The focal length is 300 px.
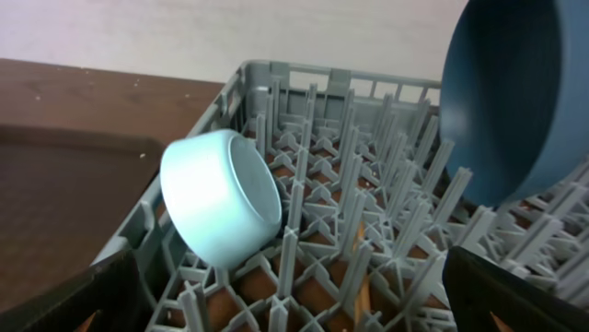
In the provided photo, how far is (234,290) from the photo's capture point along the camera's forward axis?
0.26 metres

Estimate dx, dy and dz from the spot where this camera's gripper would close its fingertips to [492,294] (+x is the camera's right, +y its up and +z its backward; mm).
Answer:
(49, 3, 23)

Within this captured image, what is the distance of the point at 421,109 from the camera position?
0.44m

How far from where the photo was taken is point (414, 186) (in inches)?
15.01

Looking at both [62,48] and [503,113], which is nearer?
[503,113]

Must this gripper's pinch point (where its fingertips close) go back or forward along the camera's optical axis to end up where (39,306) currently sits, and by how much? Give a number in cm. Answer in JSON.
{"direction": "back", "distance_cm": 3.5}

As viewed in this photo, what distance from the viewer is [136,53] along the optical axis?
603 mm

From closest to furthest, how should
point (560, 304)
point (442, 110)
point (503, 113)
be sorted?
point (560, 304), point (503, 113), point (442, 110)

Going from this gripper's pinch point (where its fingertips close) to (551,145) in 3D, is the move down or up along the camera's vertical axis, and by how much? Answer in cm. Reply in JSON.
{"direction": "up", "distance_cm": 4.7}

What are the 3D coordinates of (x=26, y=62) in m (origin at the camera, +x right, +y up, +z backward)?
(-0.562, 0.216, -0.626)

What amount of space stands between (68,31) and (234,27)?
0.34 metres

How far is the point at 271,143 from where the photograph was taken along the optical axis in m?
0.43

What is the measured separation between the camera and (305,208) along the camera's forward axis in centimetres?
34.2

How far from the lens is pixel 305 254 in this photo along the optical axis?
0.948 ft

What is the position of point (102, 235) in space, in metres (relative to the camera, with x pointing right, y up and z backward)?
(-0.190, -0.071, -0.298)

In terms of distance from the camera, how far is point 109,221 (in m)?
0.31

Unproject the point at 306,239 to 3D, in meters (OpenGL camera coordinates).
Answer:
(0.016, -0.078, -0.310)

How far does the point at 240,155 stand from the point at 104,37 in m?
0.54

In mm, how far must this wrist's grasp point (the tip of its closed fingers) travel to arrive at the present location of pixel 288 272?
150

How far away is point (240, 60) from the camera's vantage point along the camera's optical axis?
592 millimetres

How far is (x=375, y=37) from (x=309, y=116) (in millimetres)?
266

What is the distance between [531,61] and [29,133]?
61.5cm

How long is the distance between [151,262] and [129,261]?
0.506 feet

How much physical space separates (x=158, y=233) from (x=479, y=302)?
0.707ft

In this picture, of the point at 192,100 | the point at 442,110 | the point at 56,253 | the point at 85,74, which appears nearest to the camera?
the point at 56,253

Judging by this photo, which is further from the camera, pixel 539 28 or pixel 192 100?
pixel 192 100

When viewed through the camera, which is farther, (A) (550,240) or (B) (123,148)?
(B) (123,148)
